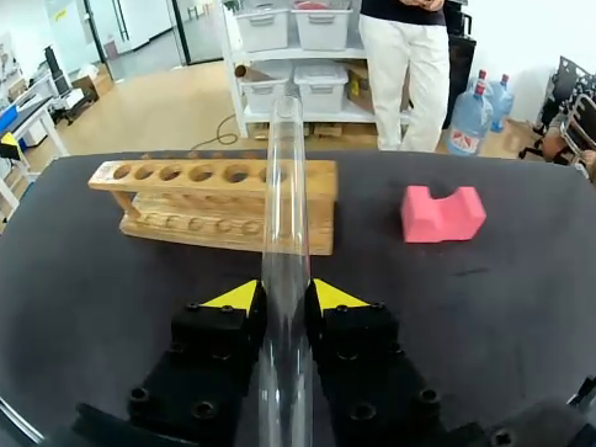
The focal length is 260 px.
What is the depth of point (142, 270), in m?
0.23
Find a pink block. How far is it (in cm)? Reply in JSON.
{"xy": [441, 212], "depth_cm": 23.4}
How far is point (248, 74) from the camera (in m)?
1.34
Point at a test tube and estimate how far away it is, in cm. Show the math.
Position in the image: (282, 270)
Opposite edges: (262, 286), (308, 286)
Size in the image = 308 - 262 = 46 px
Real size: about 1.9 cm
Distance = focal length * real size / size in the image = 260 * 1.9 / 46 = 10.7 cm
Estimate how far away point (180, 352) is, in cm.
6.2
